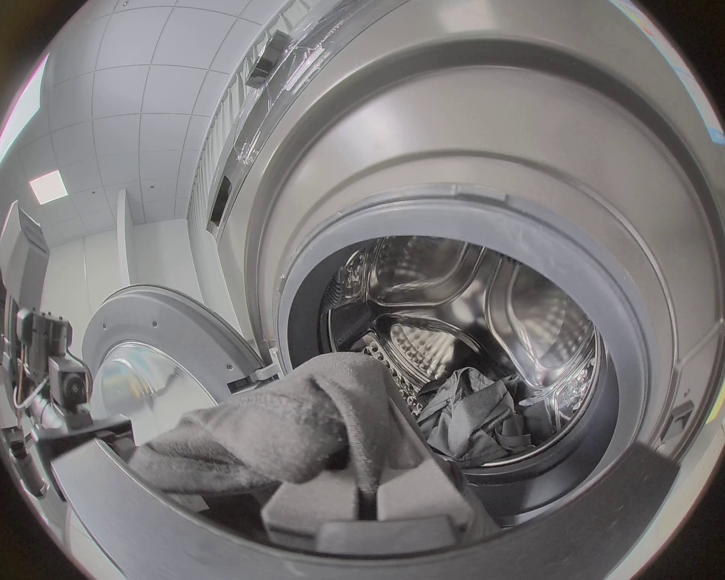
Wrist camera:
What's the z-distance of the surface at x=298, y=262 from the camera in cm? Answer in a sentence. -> The camera is 14.8 centimetres from the surface at x=298, y=262.
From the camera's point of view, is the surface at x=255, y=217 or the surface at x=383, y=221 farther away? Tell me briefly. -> the surface at x=255, y=217
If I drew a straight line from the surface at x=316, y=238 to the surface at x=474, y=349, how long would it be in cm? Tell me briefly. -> Approximately 37.4 centimetres.
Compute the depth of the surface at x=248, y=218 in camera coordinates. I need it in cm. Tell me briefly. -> About 18.7 centimetres.
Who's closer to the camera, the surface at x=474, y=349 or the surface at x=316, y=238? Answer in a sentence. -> The nearer one is the surface at x=316, y=238.
